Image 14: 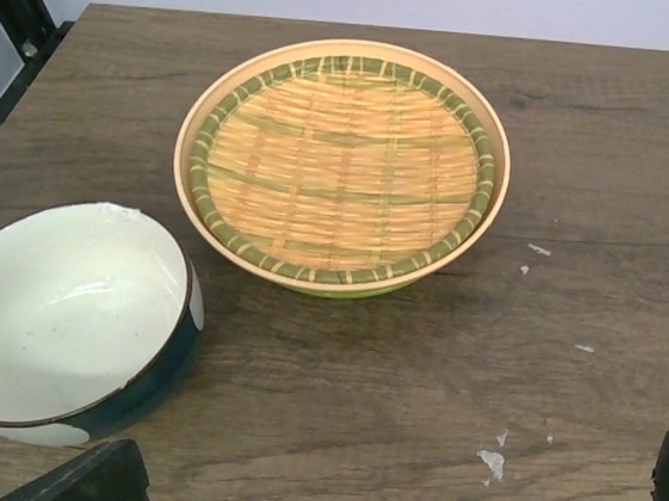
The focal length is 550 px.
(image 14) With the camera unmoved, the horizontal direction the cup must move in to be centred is right.
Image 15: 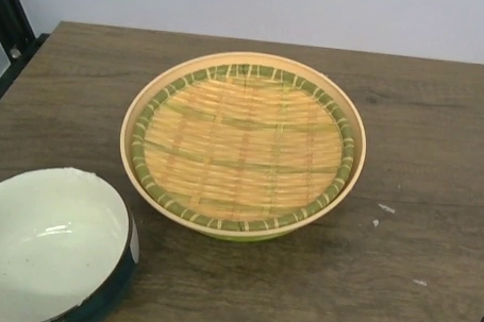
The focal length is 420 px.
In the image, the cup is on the left.
